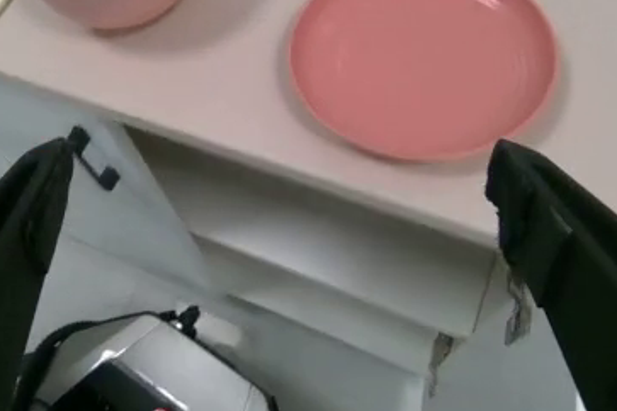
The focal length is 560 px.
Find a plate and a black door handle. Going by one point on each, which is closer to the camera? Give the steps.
Plate: pixel (424, 56), depth ≈ 38.8 cm
Black door handle: pixel (106, 177), depth ≈ 59.2 cm
Depths: 38.8 < 59.2
Closer to the camera: plate
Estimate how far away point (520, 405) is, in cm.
39.3
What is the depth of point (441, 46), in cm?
38.7
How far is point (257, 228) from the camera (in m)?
0.727
